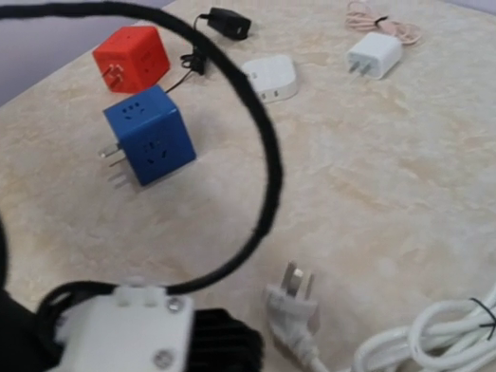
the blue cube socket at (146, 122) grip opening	0.056 m
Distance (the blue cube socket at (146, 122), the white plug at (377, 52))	0.237 m
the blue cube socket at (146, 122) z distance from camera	0.403 m
